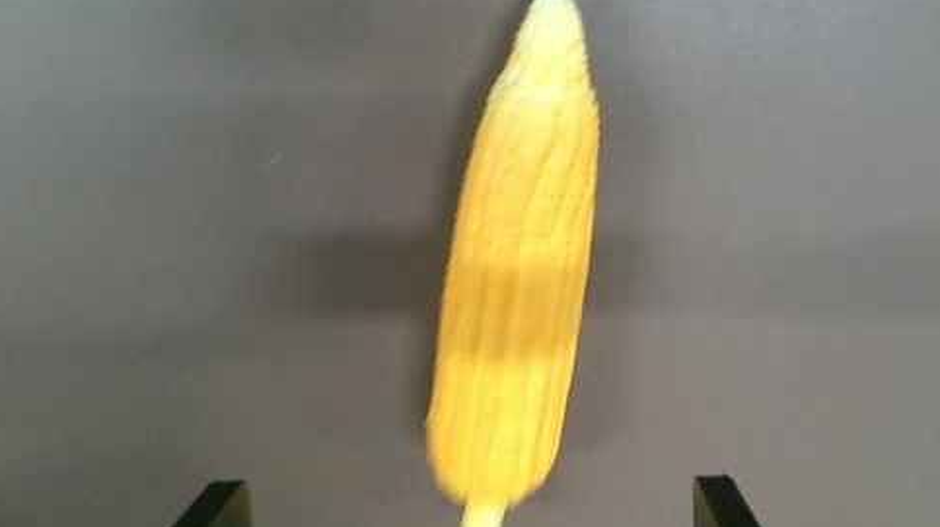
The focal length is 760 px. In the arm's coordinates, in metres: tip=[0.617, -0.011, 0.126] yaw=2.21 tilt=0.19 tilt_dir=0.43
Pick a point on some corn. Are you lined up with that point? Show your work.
Corn: at (516, 269)
Spot straight below the gripper: (497, 324)
Gap right in the image ≈ 0.007 m
Gap up in the image ≈ 0.019 m
Image right, in the arm's axes = (cos(yaw), sin(yaw)) = (cos(2.21), sin(2.21)) = (-0.597, 0.803)
Image up, in the arm's axes = (-sin(yaw), cos(yaw)) = (-0.803, -0.597)
Move = gap right × image right + gap up × image up = 0.007 × (-0.597, 0.803) + 0.019 × (-0.803, -0.597) = (-0.019, -0.006) m
Target = tip + move = (0.617, -0.011) + (-0.019, -0.006) = (0.598, -0.017) m
Length of the move = √((-0.019)² + (-0.006)²) = 0.01992 m
Lined up (within 0.02 m)? 0.01992 < 0.02, so yes
